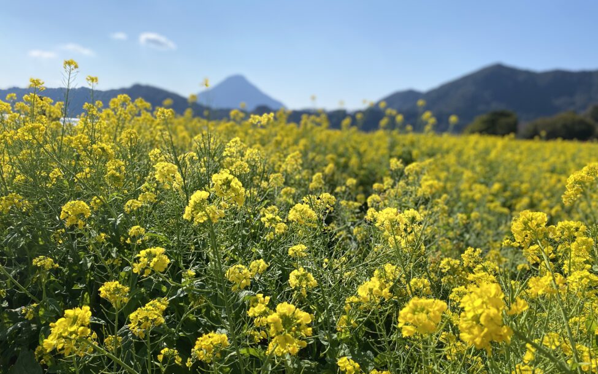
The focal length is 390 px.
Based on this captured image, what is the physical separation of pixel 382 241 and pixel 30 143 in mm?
2412

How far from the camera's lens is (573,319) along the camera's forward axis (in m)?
1.77

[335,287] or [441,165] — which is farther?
[441,165]

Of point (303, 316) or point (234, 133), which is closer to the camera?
point (303, 316)

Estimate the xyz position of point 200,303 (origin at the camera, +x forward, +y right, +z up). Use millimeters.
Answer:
(1990, -498, -593)

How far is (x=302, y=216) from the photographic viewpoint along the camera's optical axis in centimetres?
197

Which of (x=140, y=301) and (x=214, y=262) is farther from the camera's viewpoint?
(x=140, y=301)

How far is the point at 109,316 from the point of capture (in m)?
2.14

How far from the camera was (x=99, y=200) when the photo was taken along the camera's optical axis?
224cm

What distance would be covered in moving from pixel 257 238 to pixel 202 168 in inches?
29.5

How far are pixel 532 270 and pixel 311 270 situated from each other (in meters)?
1.45

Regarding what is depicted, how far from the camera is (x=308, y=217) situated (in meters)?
1.97

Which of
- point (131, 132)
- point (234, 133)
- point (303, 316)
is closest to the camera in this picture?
point (303, 316)

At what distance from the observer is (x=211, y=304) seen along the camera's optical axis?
64.1 inches

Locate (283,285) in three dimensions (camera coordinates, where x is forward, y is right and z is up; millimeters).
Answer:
(2297, -93, -577)

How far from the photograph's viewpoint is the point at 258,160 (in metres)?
3.25

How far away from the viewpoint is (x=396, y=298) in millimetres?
1936

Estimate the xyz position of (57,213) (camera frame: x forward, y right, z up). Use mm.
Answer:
(2326, -1434, -158)

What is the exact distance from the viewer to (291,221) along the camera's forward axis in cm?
237

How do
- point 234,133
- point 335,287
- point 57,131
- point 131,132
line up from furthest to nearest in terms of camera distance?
point 234,133
point 57,131
point 131,132
point 335,287

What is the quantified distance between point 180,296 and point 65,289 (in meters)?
0.72

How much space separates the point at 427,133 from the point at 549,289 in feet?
28.9

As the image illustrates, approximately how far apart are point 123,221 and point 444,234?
2832 millimetres
